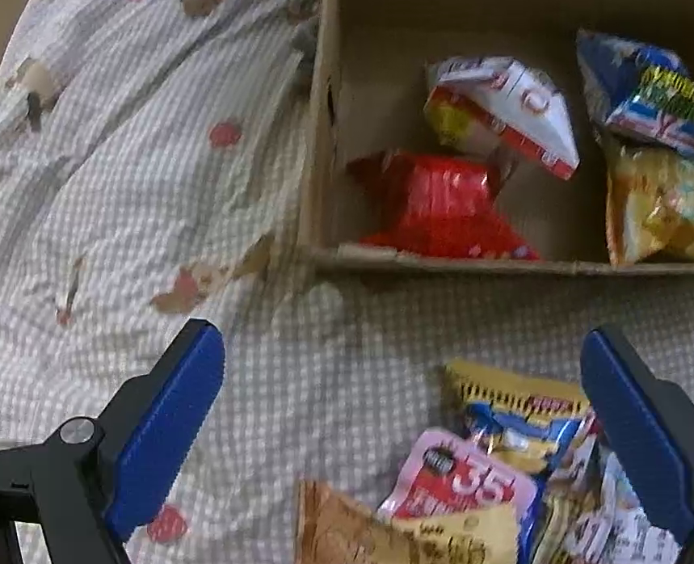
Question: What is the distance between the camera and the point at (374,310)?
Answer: Around 278 mm

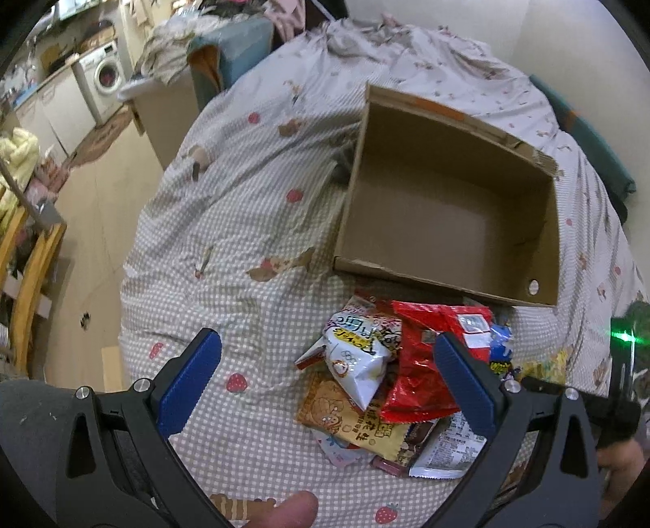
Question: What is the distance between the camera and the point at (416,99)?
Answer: Around 357 mm

